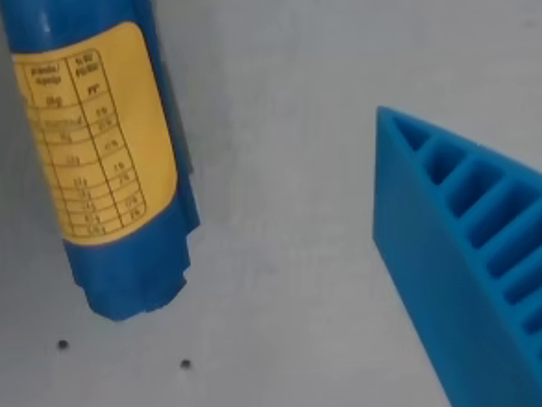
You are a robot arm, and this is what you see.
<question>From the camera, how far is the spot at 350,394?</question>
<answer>Depth: 33.6cm.</answer>
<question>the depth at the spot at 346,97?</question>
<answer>It's roughly 28.9cm from the lens.</answer>
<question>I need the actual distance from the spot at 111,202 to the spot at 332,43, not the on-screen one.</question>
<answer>Roughly 7.0cm.</answer>
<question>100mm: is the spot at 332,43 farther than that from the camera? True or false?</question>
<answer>true</answer>
